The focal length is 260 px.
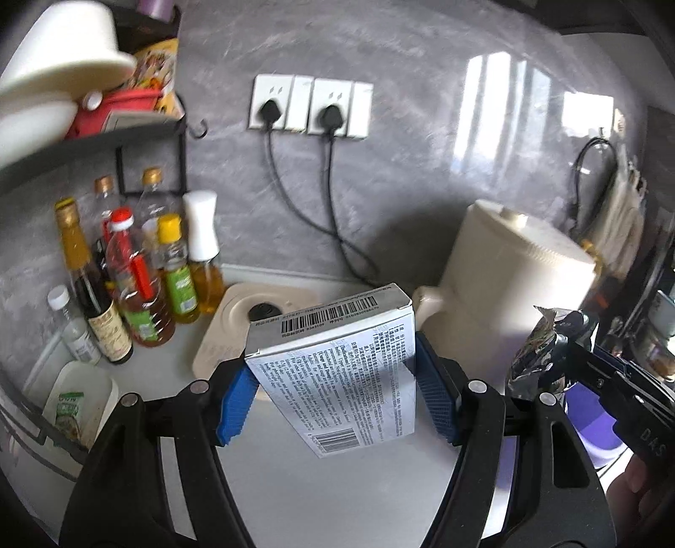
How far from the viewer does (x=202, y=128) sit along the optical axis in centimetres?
32.7

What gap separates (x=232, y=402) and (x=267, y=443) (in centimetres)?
24.4

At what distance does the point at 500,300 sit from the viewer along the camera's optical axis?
10.21 inches

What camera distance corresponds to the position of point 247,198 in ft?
1.31

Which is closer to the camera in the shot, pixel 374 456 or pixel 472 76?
pixel 374 456

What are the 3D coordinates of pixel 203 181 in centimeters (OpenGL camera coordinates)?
(-22.6, 15.6, -37.7)

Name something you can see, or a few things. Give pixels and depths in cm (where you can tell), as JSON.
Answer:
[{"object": "white counter", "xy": [321, 498]}, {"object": "small printed carton", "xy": [338, 371], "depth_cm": 9.4}]

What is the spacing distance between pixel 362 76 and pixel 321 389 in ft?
1.29

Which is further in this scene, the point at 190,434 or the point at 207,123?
the point at 207,123

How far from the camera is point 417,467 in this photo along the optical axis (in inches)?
9.54

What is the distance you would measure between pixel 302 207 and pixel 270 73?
0.23m

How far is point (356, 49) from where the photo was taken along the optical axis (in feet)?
0.89

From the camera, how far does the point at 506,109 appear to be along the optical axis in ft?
1.01

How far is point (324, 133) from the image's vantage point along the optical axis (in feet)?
1.12

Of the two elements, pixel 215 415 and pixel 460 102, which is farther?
pixel 460 102

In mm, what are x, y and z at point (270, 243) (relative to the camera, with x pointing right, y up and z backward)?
(-117, 54, -445)

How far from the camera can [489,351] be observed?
284mm

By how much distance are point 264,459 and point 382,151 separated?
450mm
